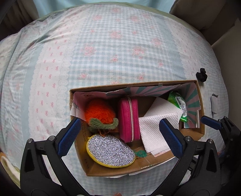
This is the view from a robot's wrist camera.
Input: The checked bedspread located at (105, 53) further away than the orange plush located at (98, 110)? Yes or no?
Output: yes
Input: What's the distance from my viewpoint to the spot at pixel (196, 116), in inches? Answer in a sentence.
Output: From where the picture was taken, the spot at pixel (196, 116) is about 8.1 inches away.
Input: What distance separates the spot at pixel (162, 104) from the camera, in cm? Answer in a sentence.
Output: The depth of the spot at pixel (162, 104) is 24.3 centimetres.
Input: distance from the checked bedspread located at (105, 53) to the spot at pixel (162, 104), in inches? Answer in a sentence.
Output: The 3D distance between the checked bedspread located at (105, 53) and the spot at pixel (162, 104) comes to 9.6 inches.
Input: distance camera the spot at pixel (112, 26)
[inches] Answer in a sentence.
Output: The spot at pixel (112, 26) sits 12.7 inches from the camera.
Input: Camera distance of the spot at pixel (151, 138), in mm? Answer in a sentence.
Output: The spot at pixel (151, 138) has a depth from the camera of 208 millimetres.
